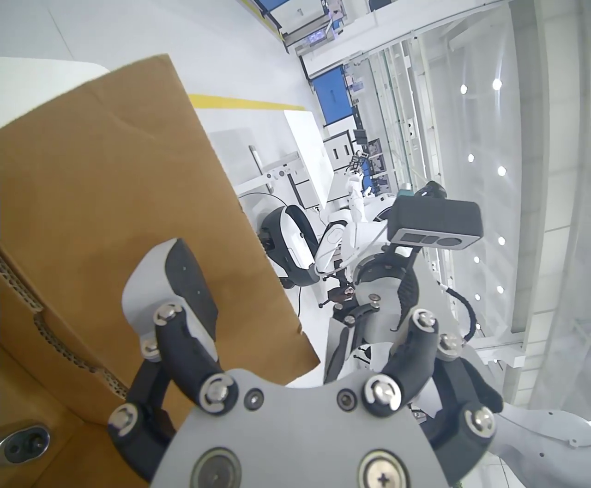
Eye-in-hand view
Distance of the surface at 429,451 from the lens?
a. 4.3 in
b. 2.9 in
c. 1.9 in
c. 1.9 in
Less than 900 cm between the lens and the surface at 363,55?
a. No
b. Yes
b. Yes
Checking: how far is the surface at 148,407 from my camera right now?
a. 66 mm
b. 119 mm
a. 66 mm
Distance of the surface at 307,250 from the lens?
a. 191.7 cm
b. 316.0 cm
a. 191.7 cm
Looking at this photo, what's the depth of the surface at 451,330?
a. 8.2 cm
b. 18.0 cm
a. 8.2 cm
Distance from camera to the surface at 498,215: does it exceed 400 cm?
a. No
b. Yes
b. Yes
